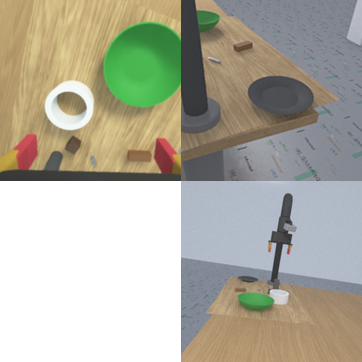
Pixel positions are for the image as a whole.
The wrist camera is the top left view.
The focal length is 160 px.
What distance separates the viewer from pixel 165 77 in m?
0.342

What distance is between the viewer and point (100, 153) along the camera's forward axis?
0.417 meters

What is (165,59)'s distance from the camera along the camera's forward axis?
336 mm

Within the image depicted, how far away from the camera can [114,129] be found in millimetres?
397

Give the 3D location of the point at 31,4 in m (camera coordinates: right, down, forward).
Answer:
(-0.119, -0.174, 0.338)

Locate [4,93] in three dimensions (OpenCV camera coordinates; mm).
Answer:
(-201, 8, 390)

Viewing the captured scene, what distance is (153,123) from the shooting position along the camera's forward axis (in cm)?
38.7

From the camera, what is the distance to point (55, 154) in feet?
1.339

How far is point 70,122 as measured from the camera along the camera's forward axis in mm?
358

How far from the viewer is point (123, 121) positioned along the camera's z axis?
0.390 metres

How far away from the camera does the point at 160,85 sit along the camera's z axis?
344 mm

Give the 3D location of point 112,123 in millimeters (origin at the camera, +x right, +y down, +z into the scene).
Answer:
(58, 84, 393)
